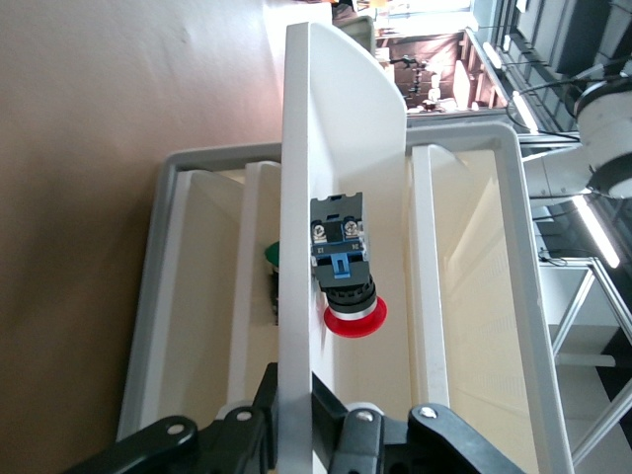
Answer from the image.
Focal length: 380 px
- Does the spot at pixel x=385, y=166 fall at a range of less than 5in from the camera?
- No
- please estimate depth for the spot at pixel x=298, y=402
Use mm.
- Approx. 134mm
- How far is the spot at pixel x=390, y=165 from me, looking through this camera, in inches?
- Approx. 11.7in
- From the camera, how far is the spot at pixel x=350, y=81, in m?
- Approx. 0.237m
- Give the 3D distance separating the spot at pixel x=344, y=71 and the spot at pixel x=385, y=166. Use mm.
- Approx. 90mm
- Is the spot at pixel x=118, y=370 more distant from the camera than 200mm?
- Yes
